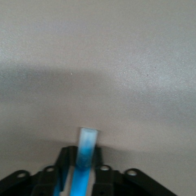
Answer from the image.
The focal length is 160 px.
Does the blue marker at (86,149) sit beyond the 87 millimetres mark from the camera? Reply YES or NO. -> YES.
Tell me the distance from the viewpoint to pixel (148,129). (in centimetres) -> About 15.7 centimetres.
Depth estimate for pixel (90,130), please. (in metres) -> About 0.152 metres.
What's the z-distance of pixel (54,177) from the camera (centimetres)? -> About 10.5 centimetres.
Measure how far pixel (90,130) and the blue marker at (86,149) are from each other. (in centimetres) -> About 1.8 centimetres.
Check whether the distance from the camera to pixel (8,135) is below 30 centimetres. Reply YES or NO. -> YES.
